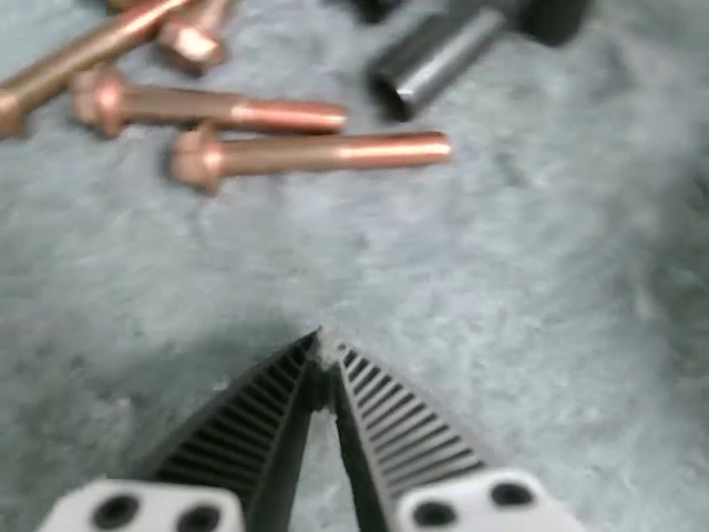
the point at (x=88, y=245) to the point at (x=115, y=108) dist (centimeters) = 4
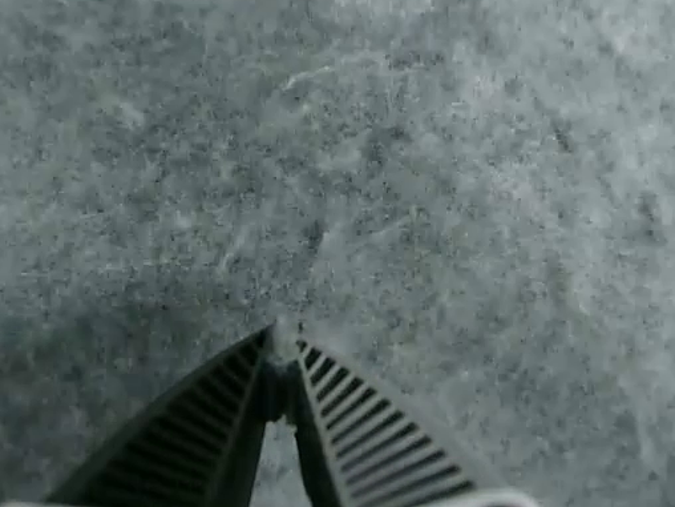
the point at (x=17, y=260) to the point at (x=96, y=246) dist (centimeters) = 2
